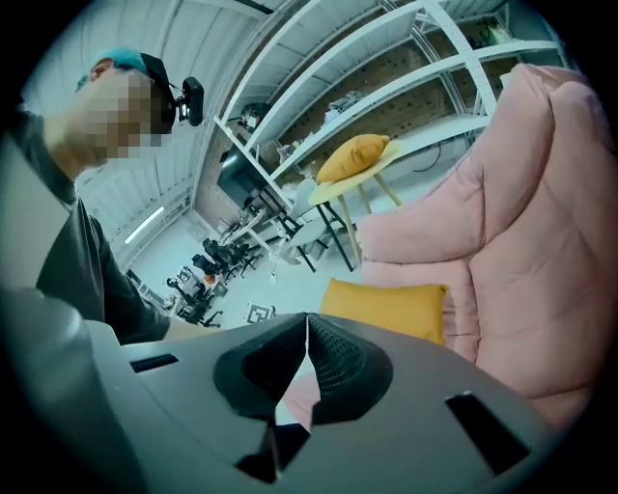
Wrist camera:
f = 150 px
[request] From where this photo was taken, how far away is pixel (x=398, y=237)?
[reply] 41.2 cm
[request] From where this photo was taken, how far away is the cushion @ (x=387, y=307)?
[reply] 33.4 cm
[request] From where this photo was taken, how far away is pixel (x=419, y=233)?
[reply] 36.0 cm
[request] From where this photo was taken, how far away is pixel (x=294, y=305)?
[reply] 143.3 cm
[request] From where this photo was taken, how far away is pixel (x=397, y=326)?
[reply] 29.1 cm
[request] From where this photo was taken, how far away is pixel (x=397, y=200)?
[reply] 71.6 cm
